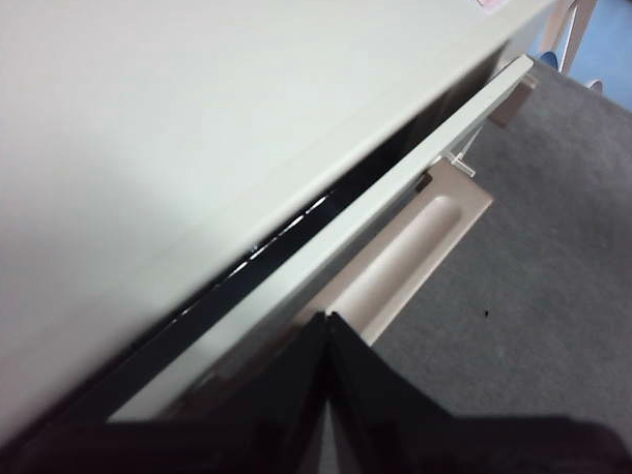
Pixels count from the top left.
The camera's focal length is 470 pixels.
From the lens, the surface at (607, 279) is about three hundred eighty-seven millimetres away.
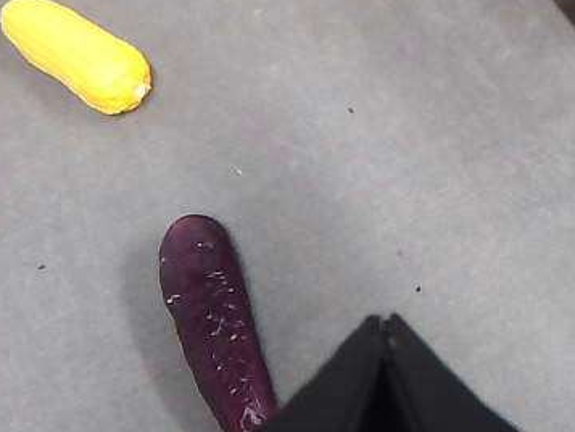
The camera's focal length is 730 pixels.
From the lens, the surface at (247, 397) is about three hundred ninety millimetres away.
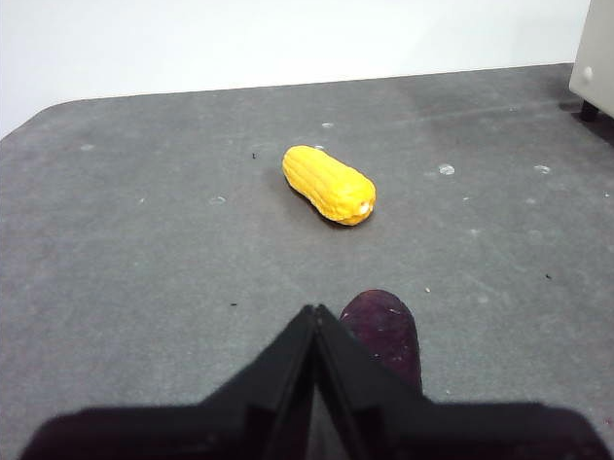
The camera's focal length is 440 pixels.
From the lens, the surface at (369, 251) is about three hundred forty-seven millimetres away.
